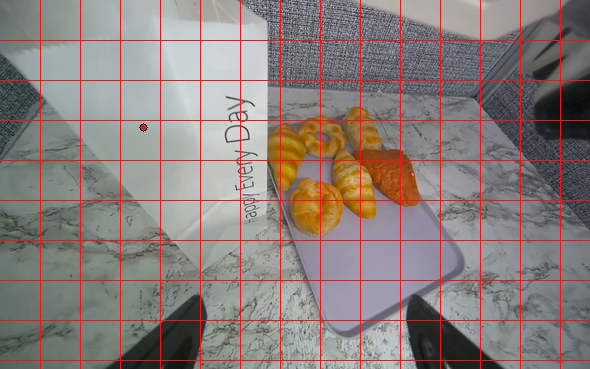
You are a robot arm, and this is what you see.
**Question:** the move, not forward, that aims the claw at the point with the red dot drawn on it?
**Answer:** Left: 9.5 centimeters, up: 6.3 centimeters

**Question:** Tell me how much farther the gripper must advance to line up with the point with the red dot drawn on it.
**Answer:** 6.6 centimeters

